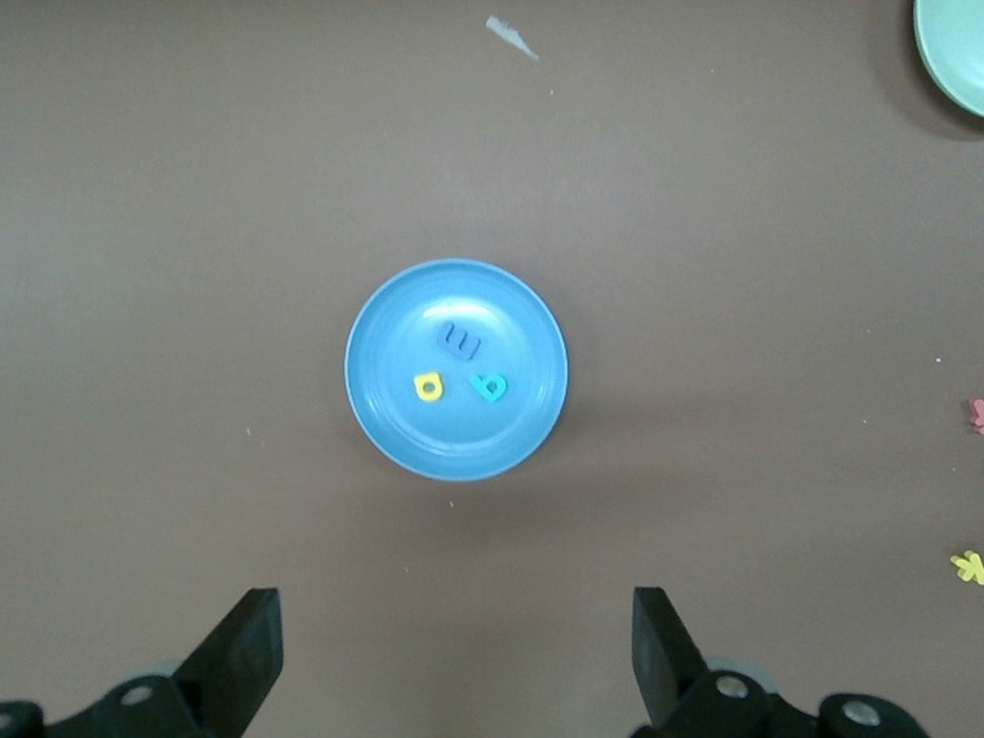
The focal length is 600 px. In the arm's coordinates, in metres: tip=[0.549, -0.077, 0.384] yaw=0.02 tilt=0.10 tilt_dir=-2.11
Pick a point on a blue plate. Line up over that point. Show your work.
Blue plate: pixel (455, 354)
Spot straight below the gripper: (507, 372)
Offset right in the picture ≈ -0.046 m
Offset up in the picture ≈ 0.017 m
Picture right, in the arm's axes = (cos(yaw), sin(yaw)) = (cos(0.02), sin(0.02)) = (1.000, 0.020)
Picture up, in the arm's axes = (-sin(yaw), cos(yaw)) = (-0.020, 1.000)
Move = offset right × picture right + offset up × picture up = -0.046 × (1.000, 0.020) + 0.017 × (-0.020, 1.000) = (-0.046, 0.016) m
Target = tip + move = (0.549, -0.077) + (-0.046, 0.016) = (0.503, -0.061) m
Length of the move = √((-0.046)² + 0.016²) = 0.049 m
Lined up before moving (within 0.02 m)? 0.049 ≥ 0.02, so no
